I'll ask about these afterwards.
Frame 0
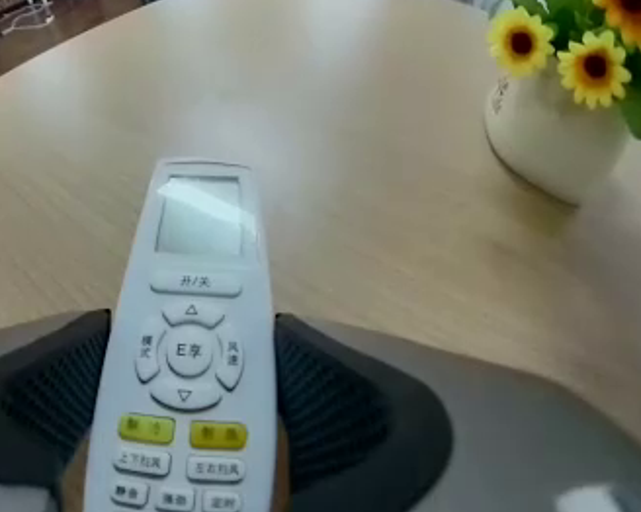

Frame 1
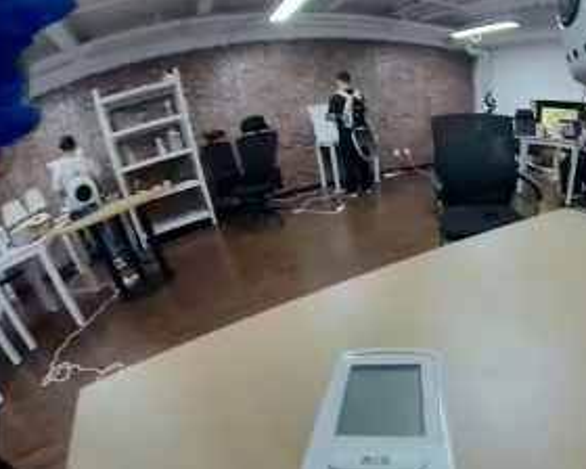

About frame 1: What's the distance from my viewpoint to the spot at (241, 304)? around 80.5 in
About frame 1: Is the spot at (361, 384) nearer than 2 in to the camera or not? nope
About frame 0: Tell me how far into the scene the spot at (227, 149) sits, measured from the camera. around 6.2 in
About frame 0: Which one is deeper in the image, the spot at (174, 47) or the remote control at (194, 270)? the spot at (174, 47)
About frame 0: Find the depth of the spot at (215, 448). around 3.0 in
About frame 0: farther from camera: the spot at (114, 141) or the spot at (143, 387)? the spot at (114, 141)
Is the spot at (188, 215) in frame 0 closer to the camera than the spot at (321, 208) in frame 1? yep
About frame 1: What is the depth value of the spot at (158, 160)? around 163.6 in
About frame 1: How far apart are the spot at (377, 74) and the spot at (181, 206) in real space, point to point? around 142.6 in
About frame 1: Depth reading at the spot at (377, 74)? around 202.0 in
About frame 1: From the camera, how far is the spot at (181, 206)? around 177.2 in
